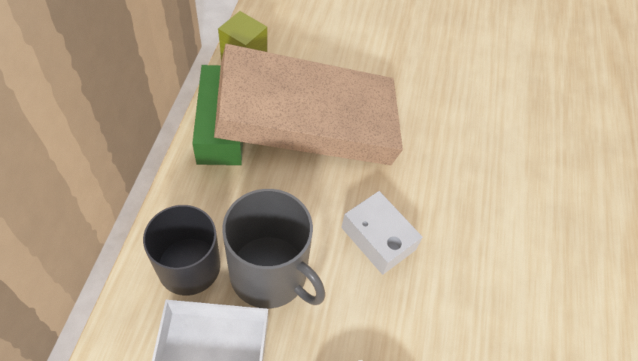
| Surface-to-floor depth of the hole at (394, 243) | 0.016 meters |
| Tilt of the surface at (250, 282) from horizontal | 90° |
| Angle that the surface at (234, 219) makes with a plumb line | 0° |
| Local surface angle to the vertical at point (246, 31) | 90° |
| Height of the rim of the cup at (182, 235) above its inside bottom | 0.077 meters |
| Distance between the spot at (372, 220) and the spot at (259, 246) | 0.140 meters |
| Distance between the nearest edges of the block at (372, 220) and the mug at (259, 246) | 0.062 meters |
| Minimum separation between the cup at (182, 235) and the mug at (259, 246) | 0.010 meters |
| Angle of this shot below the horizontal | 58° |
